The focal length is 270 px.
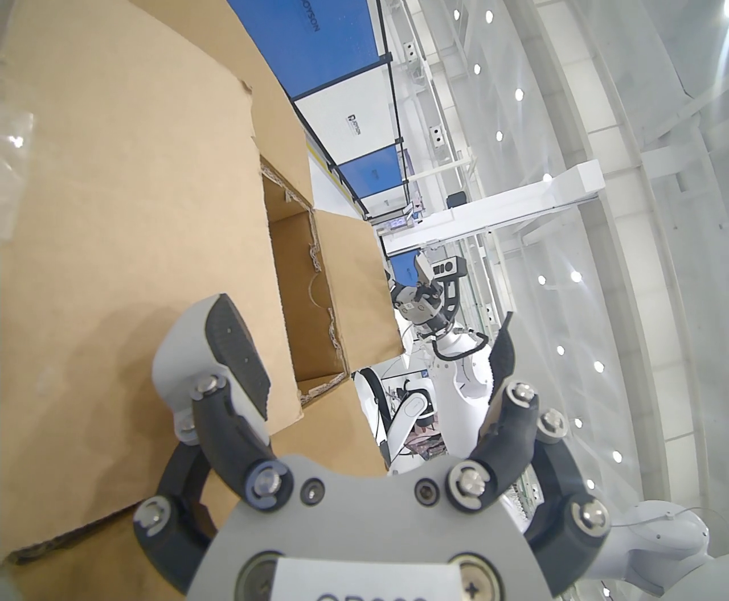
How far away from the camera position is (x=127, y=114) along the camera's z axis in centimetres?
12.5

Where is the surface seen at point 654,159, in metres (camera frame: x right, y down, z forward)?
(6.382, -3.187, 5.558)

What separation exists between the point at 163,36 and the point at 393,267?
7771 mm

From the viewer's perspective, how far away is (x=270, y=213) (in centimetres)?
34.8

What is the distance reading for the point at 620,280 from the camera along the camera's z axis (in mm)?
6737

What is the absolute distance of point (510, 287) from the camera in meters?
8.85

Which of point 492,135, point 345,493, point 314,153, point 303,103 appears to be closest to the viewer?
point 345,493

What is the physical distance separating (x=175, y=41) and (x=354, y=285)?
11.27 inches

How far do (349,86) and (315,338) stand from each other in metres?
3.22

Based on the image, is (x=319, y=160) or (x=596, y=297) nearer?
(x=319, y=160)

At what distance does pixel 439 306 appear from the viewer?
0.45 metres

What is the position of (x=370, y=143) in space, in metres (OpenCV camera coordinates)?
(-0.027, -2.154, 3.683)

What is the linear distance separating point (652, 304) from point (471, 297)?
15.040 ft

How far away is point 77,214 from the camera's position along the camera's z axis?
99 millimetres

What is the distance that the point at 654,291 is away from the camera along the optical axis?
613.1 centimetres

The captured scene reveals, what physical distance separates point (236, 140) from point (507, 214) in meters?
7.76

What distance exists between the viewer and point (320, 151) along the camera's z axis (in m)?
3.62

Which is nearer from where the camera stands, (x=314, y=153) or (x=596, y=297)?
(x=314, y=153)

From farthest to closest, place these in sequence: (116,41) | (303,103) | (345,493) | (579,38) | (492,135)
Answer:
(492,135) > (579,38) > (303,103) > (116,41) > (345,493)

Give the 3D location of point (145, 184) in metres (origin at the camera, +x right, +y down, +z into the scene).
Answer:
(-0.112, -0.057, 0.128)

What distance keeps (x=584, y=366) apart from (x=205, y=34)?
9.97m

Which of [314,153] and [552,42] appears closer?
[314,153]

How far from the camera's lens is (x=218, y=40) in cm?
20.4
